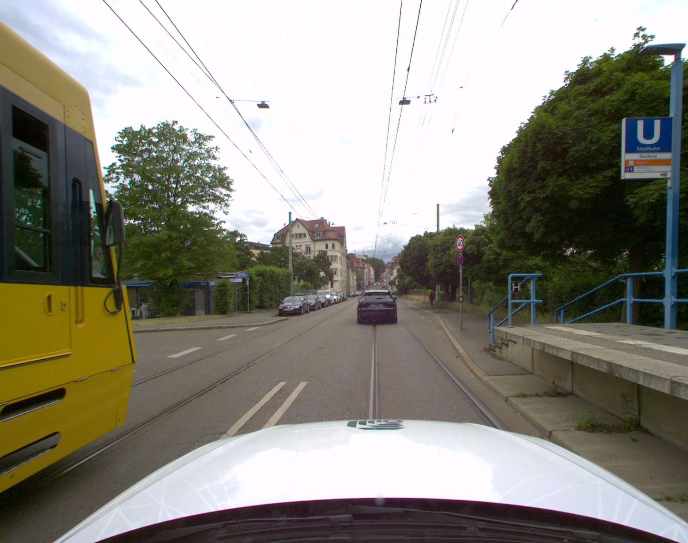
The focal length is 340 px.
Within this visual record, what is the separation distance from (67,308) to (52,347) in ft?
1.06

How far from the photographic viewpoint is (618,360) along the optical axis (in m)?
2.79

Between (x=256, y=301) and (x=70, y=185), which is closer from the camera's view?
(x=70, y=185)

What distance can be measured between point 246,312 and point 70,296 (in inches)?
955

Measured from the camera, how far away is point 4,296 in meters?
2.28

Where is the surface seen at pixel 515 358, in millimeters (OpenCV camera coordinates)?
(3408, 1692, 6437)

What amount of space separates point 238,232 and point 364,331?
7257cm

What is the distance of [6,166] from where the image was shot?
235 centimetres

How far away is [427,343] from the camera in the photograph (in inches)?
404

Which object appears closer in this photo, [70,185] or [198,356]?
[70,185]

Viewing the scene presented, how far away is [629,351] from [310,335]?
10.5m

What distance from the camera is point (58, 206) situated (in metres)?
2.71

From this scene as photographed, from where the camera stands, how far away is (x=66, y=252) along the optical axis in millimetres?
2782

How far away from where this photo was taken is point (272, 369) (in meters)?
7.21

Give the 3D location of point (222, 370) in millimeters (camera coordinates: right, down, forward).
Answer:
(-2512, 2061, 7330)

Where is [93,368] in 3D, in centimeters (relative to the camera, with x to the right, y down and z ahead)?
(-202, 79, 293)

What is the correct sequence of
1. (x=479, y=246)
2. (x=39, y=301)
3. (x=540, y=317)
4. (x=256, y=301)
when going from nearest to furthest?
(x=39, y=301)
(x=540, y=317)
(x=479, y=246)
(x=256, y=301)

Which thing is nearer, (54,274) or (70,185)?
(54,274)

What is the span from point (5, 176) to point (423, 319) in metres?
18.1

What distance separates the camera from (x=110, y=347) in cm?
316

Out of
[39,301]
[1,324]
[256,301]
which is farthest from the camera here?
[256,301]

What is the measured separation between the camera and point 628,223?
306 inches

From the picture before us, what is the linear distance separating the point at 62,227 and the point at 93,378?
1206 mm
